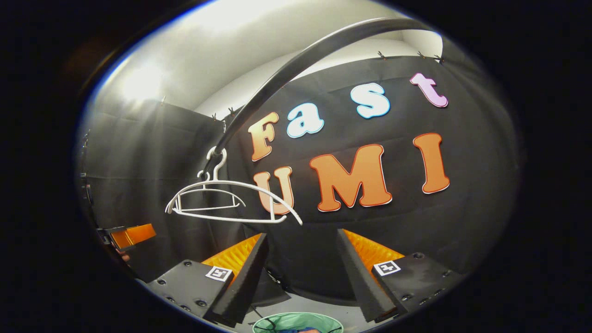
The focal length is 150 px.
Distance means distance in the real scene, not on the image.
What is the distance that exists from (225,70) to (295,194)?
2.284m

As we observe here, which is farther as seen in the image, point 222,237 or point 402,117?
point 222,237

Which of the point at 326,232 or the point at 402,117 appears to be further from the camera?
the point at 326,232

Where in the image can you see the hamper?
[296,323]

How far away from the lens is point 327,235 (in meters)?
0.744

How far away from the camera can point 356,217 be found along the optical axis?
66.1 cm

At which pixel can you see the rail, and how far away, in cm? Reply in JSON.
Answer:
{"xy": [286, 74], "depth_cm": 11.7}

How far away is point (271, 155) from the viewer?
96.3 cm

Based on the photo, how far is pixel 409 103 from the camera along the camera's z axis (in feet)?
1.678

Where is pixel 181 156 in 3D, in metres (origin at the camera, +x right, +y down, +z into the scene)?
(-0.799, -0.109, 0.782)

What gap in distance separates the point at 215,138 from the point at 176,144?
1.244 ft

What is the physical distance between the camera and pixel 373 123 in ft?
2.052

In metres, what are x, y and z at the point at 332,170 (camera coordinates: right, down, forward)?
(0.179, 0.005, 0.740)

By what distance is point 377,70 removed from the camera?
1.950 ft

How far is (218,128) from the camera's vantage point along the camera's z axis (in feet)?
3.751

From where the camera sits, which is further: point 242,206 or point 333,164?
point 242,206

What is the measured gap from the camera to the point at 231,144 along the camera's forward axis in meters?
1.198

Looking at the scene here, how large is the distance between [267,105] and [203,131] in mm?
567

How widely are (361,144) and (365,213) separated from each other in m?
0.384
